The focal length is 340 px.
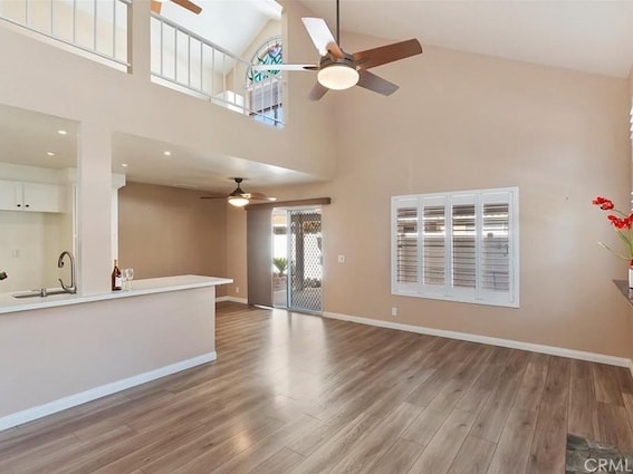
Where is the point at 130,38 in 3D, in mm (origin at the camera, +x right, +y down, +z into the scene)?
(-1851, -1980, 3471)

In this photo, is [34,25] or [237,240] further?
[237,240]

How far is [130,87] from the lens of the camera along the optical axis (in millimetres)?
3440

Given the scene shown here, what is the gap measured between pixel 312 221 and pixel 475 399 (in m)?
4.52

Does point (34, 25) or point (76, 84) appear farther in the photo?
point (34, 25)

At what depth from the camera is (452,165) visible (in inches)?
199

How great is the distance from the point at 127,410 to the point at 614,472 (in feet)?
12.1

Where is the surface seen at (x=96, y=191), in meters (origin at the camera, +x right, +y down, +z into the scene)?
(-2.03, -0.42, 3.23)

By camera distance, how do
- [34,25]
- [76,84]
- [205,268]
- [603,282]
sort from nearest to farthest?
1. [76,84]
2. [603,282]
3. [34,25]
4. [205,268]

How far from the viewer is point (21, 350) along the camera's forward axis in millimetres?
2907

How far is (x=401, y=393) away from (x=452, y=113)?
3.99 metres

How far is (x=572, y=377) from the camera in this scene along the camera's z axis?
3578 millimetres

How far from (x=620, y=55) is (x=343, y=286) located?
15.8 ft

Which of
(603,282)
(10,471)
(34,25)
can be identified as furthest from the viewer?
(34,25)

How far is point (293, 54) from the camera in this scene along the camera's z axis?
5.52 metres

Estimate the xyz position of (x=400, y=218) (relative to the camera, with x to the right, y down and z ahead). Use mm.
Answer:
(1394, -314, 5598)

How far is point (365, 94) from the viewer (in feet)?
19.6

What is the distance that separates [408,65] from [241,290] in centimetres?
576

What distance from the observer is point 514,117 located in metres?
4.49

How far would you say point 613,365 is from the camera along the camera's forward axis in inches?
153

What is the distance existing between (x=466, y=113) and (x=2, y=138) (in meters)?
5.73

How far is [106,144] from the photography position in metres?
3.29

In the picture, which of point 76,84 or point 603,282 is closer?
point 76,84
